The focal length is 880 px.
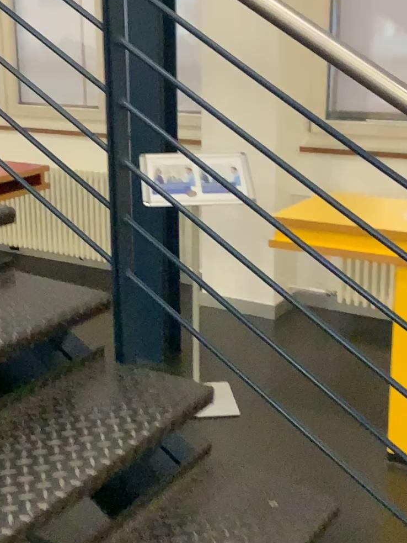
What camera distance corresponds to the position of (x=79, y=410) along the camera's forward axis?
5.96 feet

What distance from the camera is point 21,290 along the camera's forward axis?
2.02m

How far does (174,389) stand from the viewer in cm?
204

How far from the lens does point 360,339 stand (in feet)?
13.5

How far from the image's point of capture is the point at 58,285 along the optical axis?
208 centimetres

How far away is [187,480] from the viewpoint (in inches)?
74.7

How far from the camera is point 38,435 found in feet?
5.57

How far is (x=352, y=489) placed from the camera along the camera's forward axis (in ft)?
9.87
